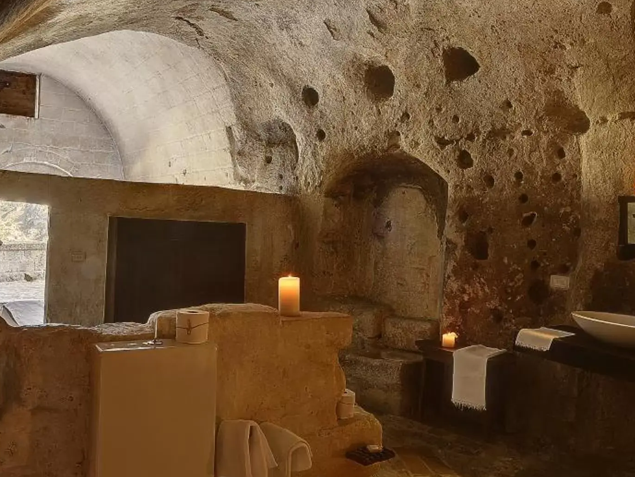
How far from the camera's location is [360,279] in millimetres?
7917

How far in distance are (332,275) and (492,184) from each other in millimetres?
2320

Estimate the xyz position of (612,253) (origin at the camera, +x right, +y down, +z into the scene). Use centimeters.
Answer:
(253, 12, 567)

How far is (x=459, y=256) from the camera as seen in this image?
259 inches

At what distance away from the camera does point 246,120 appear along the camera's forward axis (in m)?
8.22

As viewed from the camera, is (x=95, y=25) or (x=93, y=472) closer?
(x=93, y=472)

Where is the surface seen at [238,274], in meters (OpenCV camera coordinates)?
(-1.08, 0.47, 7.33)

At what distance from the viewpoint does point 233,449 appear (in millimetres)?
2884

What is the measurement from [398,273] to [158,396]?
17.7 feet

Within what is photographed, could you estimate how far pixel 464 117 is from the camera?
6.29m

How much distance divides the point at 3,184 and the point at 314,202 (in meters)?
3.90

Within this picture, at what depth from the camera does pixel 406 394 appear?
264 inches

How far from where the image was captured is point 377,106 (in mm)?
6793

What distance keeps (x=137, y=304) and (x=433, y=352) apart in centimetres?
336

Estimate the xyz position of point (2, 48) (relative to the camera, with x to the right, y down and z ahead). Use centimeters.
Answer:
(-286, -173, 471)

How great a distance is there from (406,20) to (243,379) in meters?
4.15

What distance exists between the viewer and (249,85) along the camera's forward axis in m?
7.76

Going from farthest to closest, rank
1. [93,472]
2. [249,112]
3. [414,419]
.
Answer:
[249,112], [414,419], [93,472]

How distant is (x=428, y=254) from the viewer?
7471mm

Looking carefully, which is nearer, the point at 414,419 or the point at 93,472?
the point at 93,472

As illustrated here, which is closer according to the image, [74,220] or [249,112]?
[74,220]

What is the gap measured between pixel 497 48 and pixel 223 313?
13.2ft

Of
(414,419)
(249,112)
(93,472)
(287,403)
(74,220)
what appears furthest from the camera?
(249,112)
